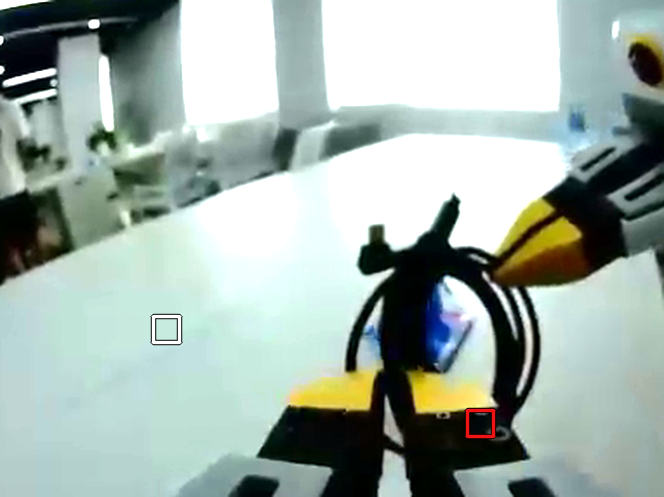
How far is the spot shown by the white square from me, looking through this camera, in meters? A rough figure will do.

0.5

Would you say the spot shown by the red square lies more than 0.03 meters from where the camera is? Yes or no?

yes

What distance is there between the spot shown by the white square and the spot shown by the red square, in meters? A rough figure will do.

0.5

